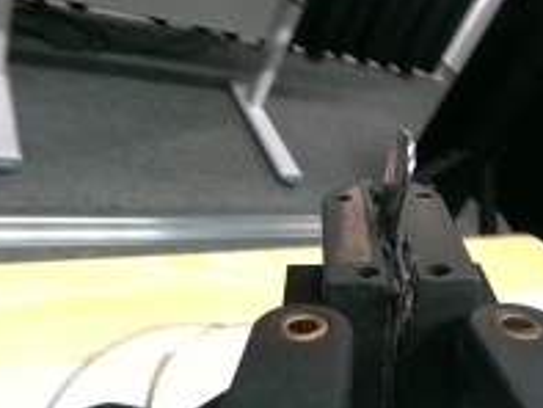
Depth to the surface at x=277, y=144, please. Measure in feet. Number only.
5.9

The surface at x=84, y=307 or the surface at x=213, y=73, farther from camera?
surface at x=213, y=73

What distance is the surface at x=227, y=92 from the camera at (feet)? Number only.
6.6

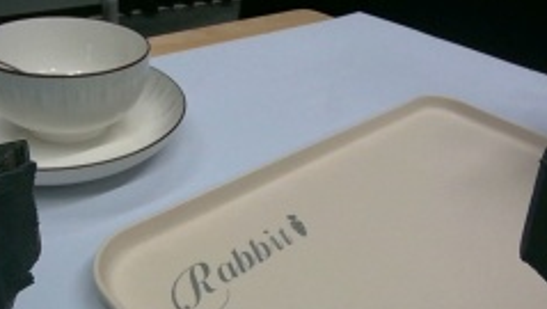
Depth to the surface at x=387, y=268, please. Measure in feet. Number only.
0.9

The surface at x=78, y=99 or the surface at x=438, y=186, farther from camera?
surface at x=438, y=186

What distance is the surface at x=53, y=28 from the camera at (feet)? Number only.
1.2

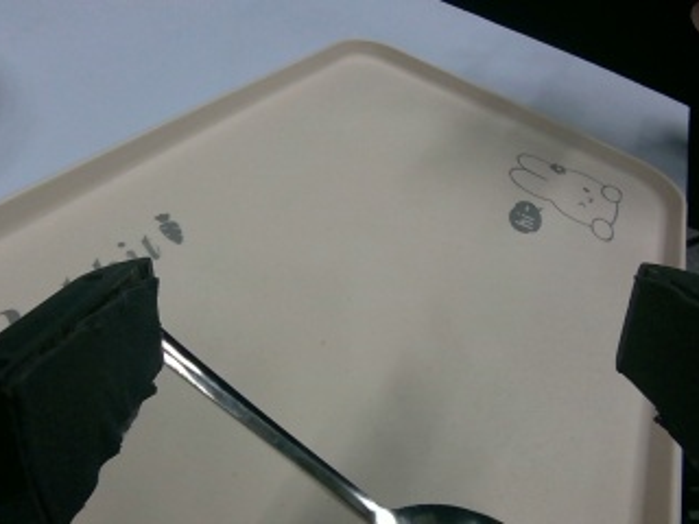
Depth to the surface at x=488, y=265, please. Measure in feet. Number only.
0.8

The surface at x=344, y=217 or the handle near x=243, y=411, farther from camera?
surface at x=344, y=217

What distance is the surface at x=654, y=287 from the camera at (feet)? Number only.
0.3

